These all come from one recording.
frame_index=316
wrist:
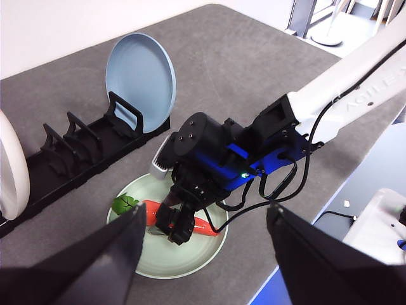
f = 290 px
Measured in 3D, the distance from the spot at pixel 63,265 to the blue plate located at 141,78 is 57.6 cm.
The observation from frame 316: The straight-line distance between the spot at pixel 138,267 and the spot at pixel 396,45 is 42.8 cm.
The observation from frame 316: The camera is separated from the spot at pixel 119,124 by 62.8 cm.
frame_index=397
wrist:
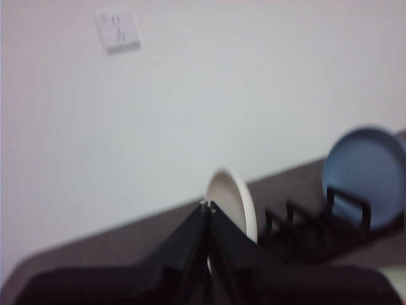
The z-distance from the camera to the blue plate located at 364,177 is 56.7 cm.
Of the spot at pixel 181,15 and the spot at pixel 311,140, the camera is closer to the spot at pixel 181,15.
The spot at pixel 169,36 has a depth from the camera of 75.0 cm.
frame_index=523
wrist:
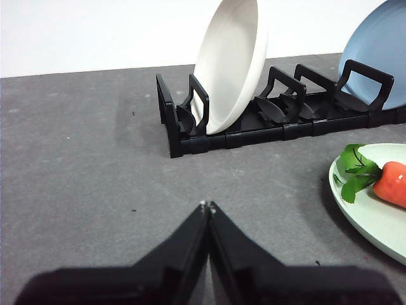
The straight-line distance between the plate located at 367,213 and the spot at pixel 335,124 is 17.8 cm.
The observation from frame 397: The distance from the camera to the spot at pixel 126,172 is 79.8 cm.
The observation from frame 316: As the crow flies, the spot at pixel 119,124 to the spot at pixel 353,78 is 47.5 cm.
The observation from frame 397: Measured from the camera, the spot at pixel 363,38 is 91.2 cm away.
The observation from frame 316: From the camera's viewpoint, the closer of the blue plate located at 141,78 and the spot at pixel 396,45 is the spot at pixel 396,45.
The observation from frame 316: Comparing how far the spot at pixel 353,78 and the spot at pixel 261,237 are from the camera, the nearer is the spot at pixel 353,78.
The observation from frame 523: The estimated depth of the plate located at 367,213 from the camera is 29.4 cm.
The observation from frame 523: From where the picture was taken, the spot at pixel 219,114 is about 41.4 cm away.
